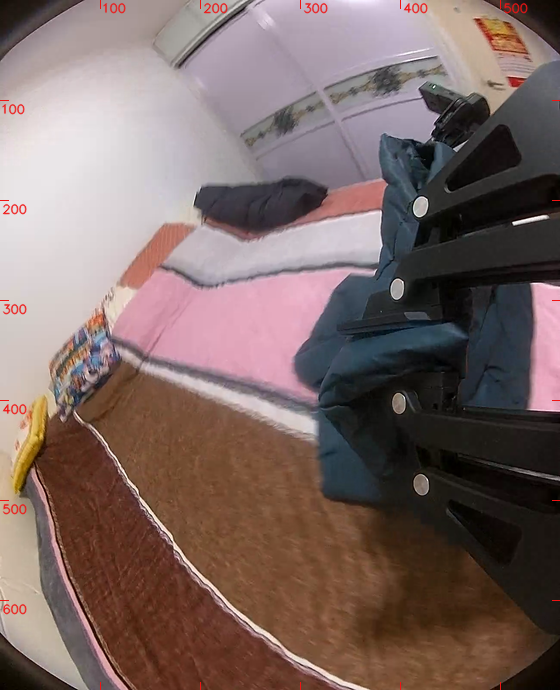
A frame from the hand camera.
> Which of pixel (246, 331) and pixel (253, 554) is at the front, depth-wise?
pixel (253, 554)
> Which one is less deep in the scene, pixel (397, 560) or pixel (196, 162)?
pixel (397, 560)
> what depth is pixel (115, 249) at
1179 millimetres
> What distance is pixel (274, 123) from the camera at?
1455 millimetres
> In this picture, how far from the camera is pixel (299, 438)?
380 millimetres
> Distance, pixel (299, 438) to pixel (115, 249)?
1399 millimetres
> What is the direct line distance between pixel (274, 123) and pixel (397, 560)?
2271 millimetres
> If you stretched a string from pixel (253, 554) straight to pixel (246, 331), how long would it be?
484 millimetres
